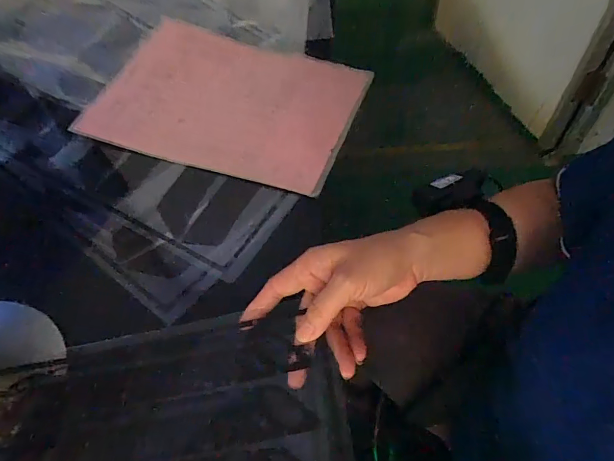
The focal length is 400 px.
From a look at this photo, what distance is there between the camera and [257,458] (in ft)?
0.905

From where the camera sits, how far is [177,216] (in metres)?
0.402

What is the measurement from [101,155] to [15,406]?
0.263m

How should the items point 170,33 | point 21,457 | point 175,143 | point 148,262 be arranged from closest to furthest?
point 21,457 < point 148,262 < point 175,143 < point 170,33

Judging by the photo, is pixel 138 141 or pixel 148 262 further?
pixel 138 141

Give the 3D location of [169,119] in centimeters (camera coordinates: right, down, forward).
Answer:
(-16.0, -13.0, 47.6)

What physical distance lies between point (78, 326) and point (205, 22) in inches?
16.87

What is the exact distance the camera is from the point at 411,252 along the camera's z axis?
29.8cm

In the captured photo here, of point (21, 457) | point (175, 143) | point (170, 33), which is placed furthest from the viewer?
point (170, 33)

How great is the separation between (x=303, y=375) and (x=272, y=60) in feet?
1.305

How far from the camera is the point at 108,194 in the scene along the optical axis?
431 mm

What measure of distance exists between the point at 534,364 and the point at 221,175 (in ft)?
1.191

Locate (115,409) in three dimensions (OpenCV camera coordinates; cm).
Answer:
(-14.4, 13.5, 30.7)

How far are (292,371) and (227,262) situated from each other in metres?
0.121

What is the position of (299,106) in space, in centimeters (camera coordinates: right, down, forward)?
(-0.8, -15.0, 48.3)

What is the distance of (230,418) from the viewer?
29.1 cm

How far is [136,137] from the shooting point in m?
0.469

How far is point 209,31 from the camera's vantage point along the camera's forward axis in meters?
0.557

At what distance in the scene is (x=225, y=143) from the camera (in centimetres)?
45.3

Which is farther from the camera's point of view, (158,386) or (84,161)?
(84,161)

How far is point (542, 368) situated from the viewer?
35.5cm

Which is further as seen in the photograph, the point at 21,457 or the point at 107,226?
the point at 107,226

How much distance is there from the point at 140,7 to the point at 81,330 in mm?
457
